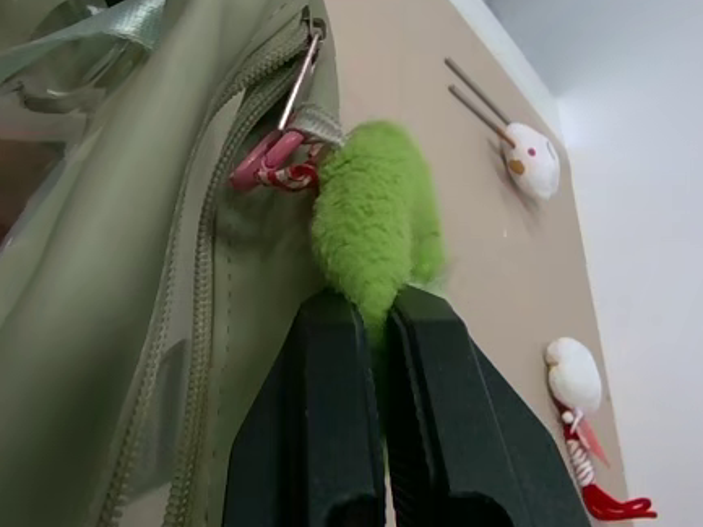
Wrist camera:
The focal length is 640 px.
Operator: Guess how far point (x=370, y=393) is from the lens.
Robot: approximately 0.072 m
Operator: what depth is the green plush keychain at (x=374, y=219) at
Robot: approximately 0.094 m
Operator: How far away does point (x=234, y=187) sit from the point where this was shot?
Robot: approximately 0.111 m
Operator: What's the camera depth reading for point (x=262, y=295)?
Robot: approximately 0.108 m
